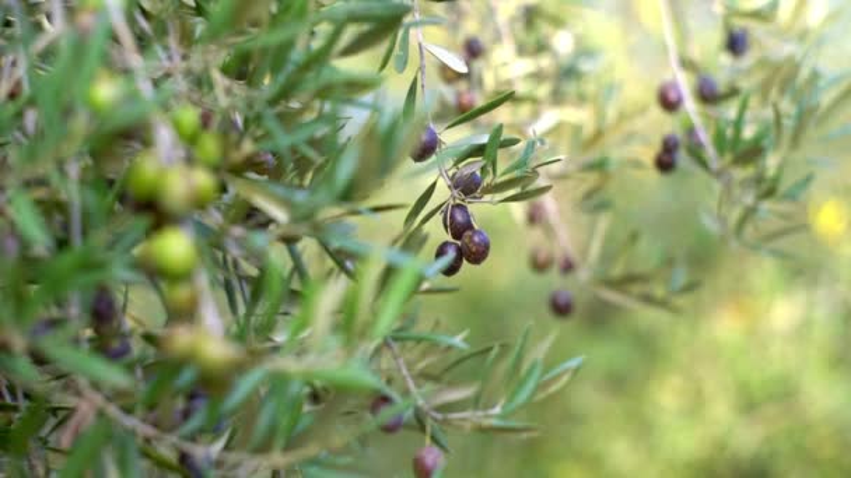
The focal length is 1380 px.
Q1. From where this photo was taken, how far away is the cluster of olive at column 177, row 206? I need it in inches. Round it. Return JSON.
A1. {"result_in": 17}

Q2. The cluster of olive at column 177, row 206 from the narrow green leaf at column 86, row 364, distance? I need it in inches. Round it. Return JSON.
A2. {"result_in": 2}

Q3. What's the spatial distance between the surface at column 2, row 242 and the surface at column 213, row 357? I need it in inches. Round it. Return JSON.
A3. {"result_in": 4}

